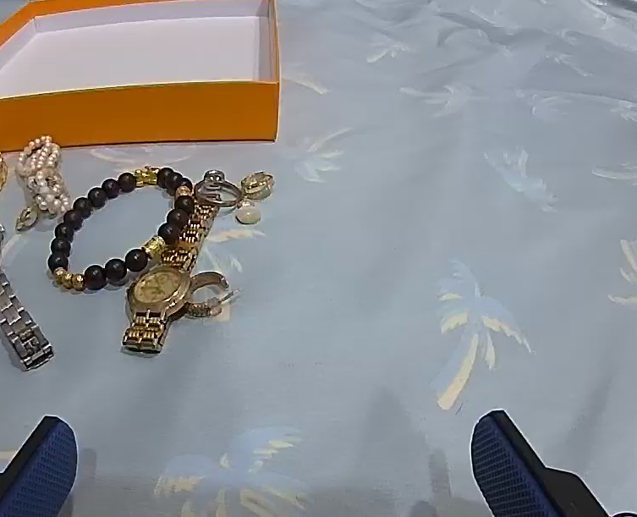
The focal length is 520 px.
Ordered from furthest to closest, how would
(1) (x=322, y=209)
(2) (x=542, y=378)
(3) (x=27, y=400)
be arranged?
(1) (x=322, y=209) > (2) (x=542, y=378) > (3) (x=27, y=400)

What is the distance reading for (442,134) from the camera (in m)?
0.27

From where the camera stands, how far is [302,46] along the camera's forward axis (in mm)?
352

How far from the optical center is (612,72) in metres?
0.40

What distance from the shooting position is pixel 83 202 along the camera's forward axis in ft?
0.66

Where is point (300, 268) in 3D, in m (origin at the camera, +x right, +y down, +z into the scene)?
(-0.006, 0.004, 0.189)

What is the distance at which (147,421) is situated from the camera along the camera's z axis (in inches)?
5.48

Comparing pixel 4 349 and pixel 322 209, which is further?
pixel 322 209

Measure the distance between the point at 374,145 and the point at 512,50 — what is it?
0.704 feet

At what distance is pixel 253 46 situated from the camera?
0.34 meters

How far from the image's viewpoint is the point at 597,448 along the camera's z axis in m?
0.14

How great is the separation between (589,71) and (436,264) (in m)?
0.32

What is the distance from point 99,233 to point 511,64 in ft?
1.04

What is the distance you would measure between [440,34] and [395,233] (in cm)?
25.0

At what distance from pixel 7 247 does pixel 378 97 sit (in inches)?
8.47

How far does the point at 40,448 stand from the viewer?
3.56 inches

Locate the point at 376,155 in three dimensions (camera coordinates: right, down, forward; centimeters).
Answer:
(2.8, -5.0, 24.9)

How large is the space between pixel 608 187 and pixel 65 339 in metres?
0.27

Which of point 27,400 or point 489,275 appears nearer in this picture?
point 27,400

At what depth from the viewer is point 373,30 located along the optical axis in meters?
0.38

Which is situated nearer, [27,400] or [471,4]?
[27,400]

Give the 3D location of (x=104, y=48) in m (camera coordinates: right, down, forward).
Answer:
(-0.155, -0.157, 0.342)

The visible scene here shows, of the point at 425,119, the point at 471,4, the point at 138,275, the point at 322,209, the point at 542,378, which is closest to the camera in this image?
the point at 542,378
